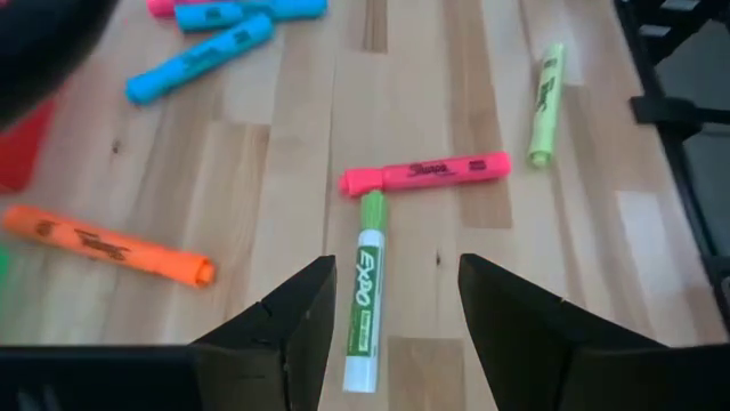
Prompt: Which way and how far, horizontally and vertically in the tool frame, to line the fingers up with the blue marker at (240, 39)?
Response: left by 0.109 m; up by 0.082 m

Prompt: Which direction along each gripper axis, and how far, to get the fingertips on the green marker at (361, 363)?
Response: left by 0.014 m; down by 0.091 m; forward by 0.062 m

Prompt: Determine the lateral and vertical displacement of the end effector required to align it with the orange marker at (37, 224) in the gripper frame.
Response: left by 0.201 m; down by 0.025 m

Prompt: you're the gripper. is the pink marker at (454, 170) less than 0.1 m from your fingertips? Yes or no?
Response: no

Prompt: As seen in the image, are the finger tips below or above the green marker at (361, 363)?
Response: above

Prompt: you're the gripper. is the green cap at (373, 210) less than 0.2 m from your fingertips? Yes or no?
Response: yes

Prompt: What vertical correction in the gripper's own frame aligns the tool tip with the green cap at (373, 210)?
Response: down by 0.027 m

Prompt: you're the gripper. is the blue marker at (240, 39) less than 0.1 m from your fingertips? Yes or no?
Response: no

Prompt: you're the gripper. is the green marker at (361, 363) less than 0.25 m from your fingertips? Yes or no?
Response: yes

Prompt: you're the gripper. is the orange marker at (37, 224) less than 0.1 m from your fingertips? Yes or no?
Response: no

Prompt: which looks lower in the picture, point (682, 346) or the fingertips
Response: point (682, 346)

